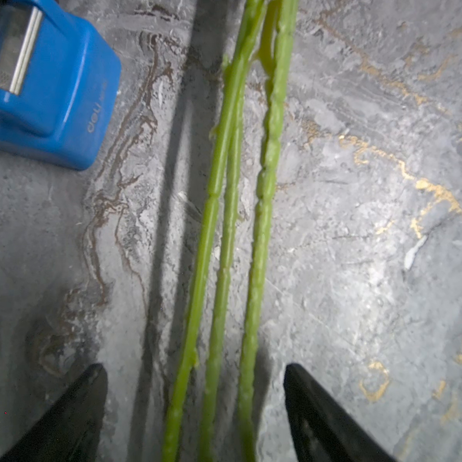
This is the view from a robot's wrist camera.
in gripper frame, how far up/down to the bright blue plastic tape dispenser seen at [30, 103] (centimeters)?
It's 8.2 centimeters up.

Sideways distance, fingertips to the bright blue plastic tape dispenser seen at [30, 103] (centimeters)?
That's 5.1 centimeters left.

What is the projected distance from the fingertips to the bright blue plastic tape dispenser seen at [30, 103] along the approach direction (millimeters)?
Approx. 22 millimeters.

